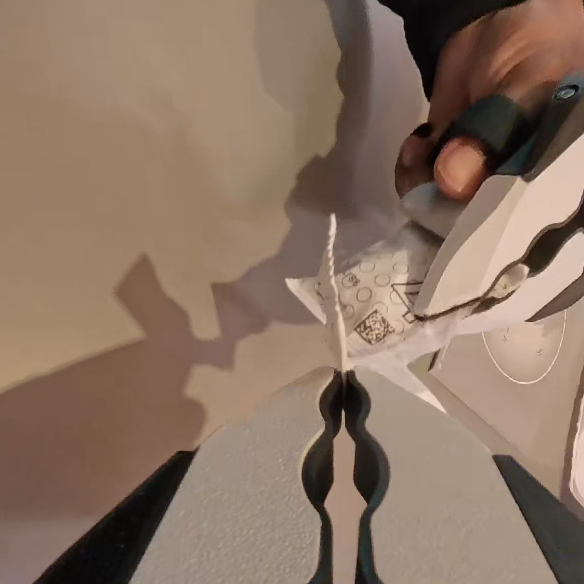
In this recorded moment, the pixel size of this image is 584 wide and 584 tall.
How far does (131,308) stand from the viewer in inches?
9.49

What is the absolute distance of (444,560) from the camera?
0.07 meters

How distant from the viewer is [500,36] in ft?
0.82

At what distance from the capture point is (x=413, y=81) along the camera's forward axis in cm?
36.8

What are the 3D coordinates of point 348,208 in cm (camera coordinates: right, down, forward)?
(3.5, -4.6, 31.8)

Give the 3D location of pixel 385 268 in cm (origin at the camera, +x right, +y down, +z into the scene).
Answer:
(3.4, -0.7, 18.7)

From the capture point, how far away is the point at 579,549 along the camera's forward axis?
0.07 meters

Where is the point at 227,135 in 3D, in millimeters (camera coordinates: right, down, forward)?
(-30, -75, 285)

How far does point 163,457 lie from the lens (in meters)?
0.23

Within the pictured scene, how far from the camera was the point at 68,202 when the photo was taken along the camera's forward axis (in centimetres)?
23.9

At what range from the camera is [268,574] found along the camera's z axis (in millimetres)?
66

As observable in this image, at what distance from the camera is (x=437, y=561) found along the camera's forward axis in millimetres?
66
